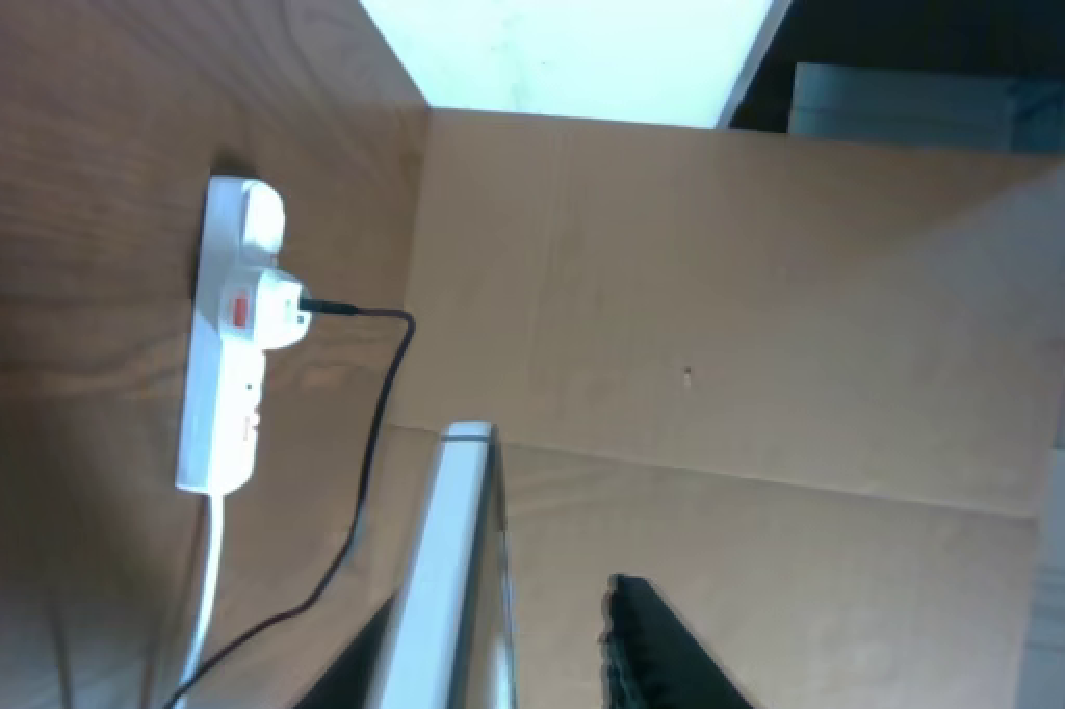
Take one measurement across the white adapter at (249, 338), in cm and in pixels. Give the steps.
Actual span ≈ 20.3 cm
Edge pixels: (234, 488), (265, 184)
Span in the image = √((265 − 234)² + (488 − 184)²) = 306 px
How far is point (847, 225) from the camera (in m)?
0.772
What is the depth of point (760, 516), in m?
0.787
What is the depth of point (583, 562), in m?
0.810
